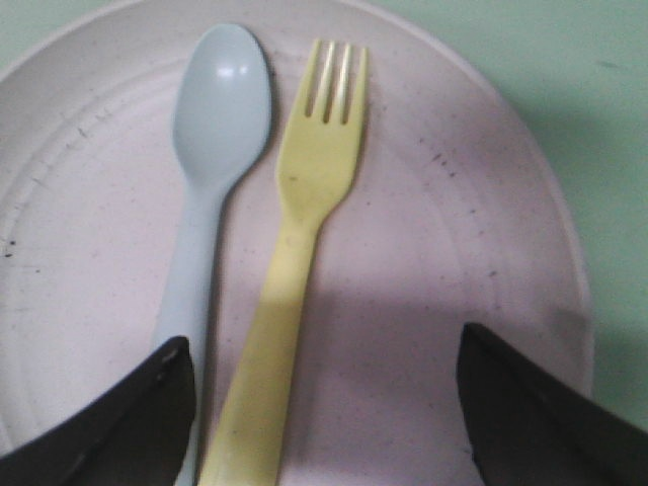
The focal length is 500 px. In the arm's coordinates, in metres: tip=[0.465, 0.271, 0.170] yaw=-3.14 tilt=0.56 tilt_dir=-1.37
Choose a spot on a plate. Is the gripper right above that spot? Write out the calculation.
Plate: pixel (451, 233)
Spot straight below the gripper: (349, 356)
Offset right in the image ≈ 0.034 m
Offset up in the image ≈ 0.038 m
Image right, in the arm's axes = (cos(yaw), sin(yaw)) = (cos(-3.14), sin(-3.14)) = (-1.000, -0.002)
Image up, in the arm's axes = (-sin(yaw), cos(yaw)) = (0.002, -1.000)
Move = offset right × image right + offset up × image up = 0.034 × (-1.000, -0.002) + 0.038 × (0.002, -1.000) = (-0.034, -0.038) m
New position = tip + move = (0.465, 0.271) + (-0.034, -0.038) = (0.431, 0.233) m
Distance to move = √((-0.034)² + (-0.038)²) = 0.051 m
Lined up (within 0.02 m)? 0.051 ≥ 0.02, so no
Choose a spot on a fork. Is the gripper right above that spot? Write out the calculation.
Fork: pixel (322, 137)
Spot straight below the gripper: (349, 356)
Offset right in the image ≈ -0.006 m
Offset up in the image ≈ 0.069 m
Image right, in the arm's axes = (cos(yaw), sin(yaw)) = (cos(-3.14), sin(-3.14)) = (-1.000, -0.002)
Image up, in the arm's axes = (-sin(yaw), cos(yaw)) = (0.002, -1.000)
Move = offset right × image right + offset up × image up = -0.006 × (-1.000, -0.002) + 0.069 × (0.002, -1.000) = (0.006, -0.069) m
New position = tip + move = (0.465, 0.271) + (0.006, -0.069) = (0.471, 0.202) m
Distance to move = √(0.006² + (-0.069)²) = 0.069 m
Lined up (within 0.02 m)? 0.069 ≥ 0.02, so no
